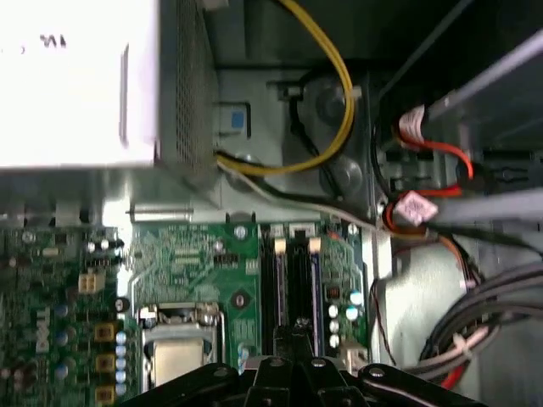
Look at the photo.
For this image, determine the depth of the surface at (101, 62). about 77 mm
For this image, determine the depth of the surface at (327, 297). about 208 mm
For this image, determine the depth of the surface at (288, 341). about 137 mm
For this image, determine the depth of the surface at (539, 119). about 170 mm
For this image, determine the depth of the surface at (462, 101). about 145 mm
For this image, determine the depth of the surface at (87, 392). about 204 mm
